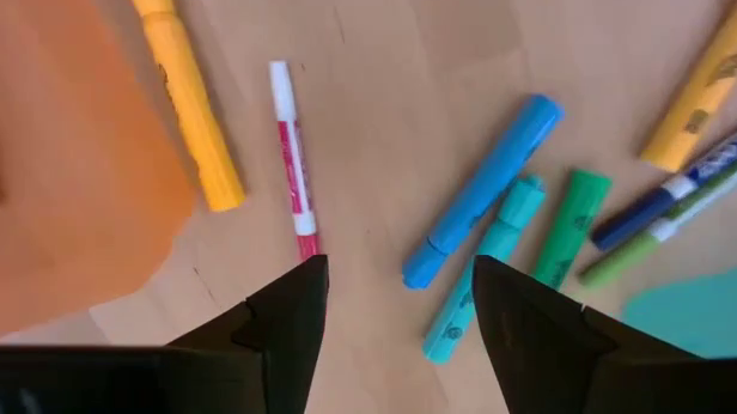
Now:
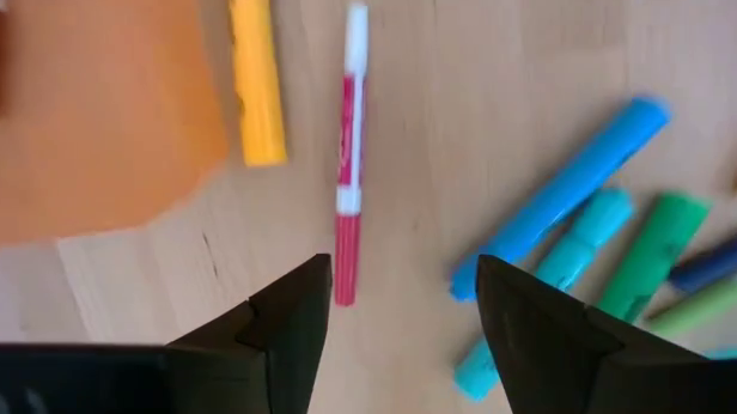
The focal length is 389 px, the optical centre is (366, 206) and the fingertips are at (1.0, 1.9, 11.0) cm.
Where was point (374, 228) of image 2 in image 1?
[332, 240]
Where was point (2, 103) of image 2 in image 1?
out of view
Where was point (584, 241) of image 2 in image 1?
[510, 225]
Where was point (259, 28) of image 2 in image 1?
[196, 101]
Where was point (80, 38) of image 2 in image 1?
[49, 130]
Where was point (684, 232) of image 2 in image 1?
[593, 204]
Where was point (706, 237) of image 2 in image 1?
[617, 199]
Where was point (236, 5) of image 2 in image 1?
[172, 88]
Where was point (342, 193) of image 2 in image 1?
[298, 218]
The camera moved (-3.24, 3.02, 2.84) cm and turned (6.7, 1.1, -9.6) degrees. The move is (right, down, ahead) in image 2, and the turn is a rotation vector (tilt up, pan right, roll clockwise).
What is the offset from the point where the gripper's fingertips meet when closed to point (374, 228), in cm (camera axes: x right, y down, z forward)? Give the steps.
In image 1: (332, 240)
Lens distortion: small
With the camera's turn undone = (332, 240) rotated by (-6.7, -1.1, 9.6) degrees = (315, 279)
Parallax in x = 315 − 374 = -59 px
Pixels from centre = 315 − 366 = -51 px
Depth = (focal length × move right − pixels from centre × move ahead) ÷ parallax = (389 × (-3.24) − (-51) × 2.84) ÷ (-59) = (-1260.36 − (-144.84)) ÷ (-59) = -1115.52 ÷ (-59) = 18.9 cm
Right of the camera = (x − centre x) × depth ÷ focal length = (374 − 366) × 18.9 ÷ 389 = 0.4 cm
Down from the camera = (y − centre y) × depth ÷ focal length = (228 − 206) × 18.9 ÷ 389 = 1.1 cm
From the fingertips = (right, down, depth) − fingertips = (0.4, 1.1, 18.9) − (1.0, 1.9, 11.0) = (-0.6, -0.8, 7.9) cm
Between the fingers? no
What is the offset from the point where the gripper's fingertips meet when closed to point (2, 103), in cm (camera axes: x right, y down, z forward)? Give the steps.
In image 1: out of view, so can't triangulate
Estimated depth ≈ 17.1 cm
Right of the camera ≈ -16.2 cm
Down from the camera ≈ -4.6 cm
From the fingertips = (right, down, depth) − fingertips = (-16.2, -4.6, 17.1) − (1.0, 1.9, 11.0) = (-17.2, -6.5, 6.1) cm
Between the fingers? no
